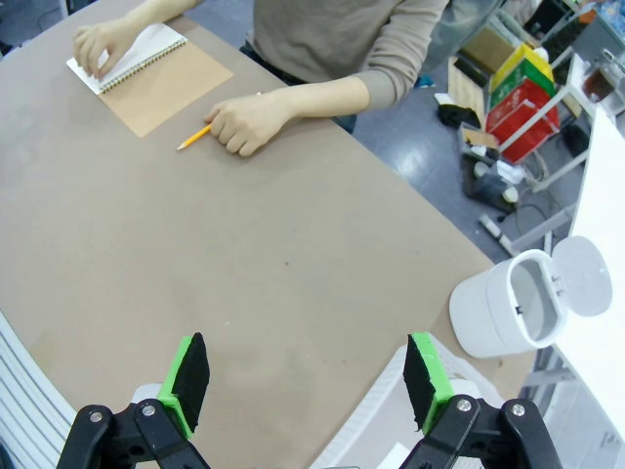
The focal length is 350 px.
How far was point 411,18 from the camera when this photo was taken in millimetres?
548

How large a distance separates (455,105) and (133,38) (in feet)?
6.550

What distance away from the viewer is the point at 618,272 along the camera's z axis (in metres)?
0.705

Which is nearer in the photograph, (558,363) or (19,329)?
(19,329)

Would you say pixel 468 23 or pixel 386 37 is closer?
pixel 386 37

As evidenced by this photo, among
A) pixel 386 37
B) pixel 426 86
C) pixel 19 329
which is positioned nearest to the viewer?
pixel 19 329

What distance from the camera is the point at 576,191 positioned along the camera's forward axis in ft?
7.110

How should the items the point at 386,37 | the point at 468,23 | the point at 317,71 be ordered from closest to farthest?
the point at 386,37, the point at 317,71, the point at 468,23

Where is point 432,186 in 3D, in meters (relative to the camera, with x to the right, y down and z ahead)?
(0.612, -0.291, 1.755)

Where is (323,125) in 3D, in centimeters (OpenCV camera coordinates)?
(1.7, -20.0, 58.8)

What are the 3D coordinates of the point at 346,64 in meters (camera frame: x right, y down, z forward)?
(0.070, -0.381, 0.697)

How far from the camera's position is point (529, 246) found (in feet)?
5.938

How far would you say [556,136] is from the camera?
7.614ft

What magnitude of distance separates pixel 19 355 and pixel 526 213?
2.315 metres

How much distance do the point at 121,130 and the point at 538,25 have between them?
373.4 centimetres

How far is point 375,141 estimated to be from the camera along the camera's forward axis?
1.762 m

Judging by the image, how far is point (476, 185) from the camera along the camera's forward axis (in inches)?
70.56

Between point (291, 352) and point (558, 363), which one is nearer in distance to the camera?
point (291, 352)

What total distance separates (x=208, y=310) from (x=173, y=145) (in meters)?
0.259

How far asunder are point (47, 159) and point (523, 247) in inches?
78.17

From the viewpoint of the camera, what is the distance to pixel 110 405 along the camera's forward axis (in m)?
0.360

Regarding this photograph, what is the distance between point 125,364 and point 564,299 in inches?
24.02

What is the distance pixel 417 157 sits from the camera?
179.8 cm
